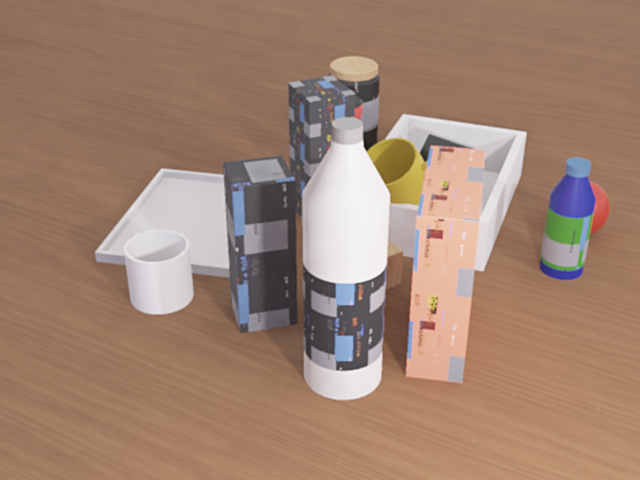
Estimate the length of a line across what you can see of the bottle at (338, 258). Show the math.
Actual span ≈ 8.5 cm
Edge pixels: (303, 258), (386, 258)
Apparent span = 386 − 303 = 83 px
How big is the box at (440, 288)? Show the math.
Actual span ≈ 26.5 cm
Edge pixels: (431, 378), (455, 148)
Apparent span = √((455 − 431)² + (378 − 148)²) = 231 px
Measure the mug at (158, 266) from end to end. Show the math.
Actual span ≈ 11.0 cm
Edge pixels: (155, 230), (162, 313)
Apparent span = √((162 − 155)² + (313 − 230)²) = 83 px
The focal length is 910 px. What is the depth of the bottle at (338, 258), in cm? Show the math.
Depth = focal length × actual span ÷ apparent span = 910 × 8.5 ÷ 83 = 93.2 cm
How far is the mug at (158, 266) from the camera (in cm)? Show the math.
Depth = focal length × actual span ÷ apparent span = 910 × 11.0 ÷ 83 = 120.6 cm
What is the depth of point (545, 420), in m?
0.972
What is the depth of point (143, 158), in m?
1.508
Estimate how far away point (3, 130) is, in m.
1.602
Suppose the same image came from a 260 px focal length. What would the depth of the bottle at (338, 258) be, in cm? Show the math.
Depth = focal length × actual span ÷ apparent span = 260 × 8.5 ÷ 83 = 26.6 cm
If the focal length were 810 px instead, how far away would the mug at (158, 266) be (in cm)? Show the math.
Depth = focal length × actual span ÷ apparent span = 810 × 11.0 ÷ 83 = 107.3 cm
